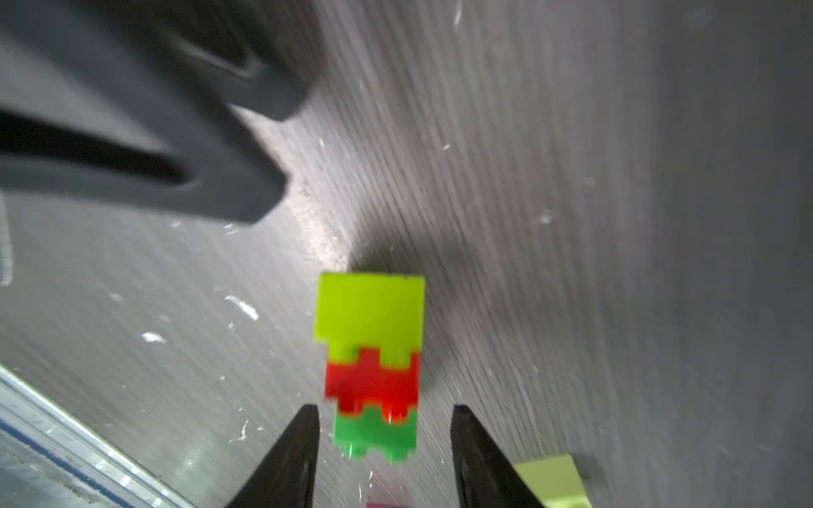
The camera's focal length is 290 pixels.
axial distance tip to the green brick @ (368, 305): 0.7 cm.
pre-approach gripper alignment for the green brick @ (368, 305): 0.8 cm left, 3.7 cm up.
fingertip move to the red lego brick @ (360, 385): 1.1 cm left, 1.2 cm up, 0.2 cm forward.
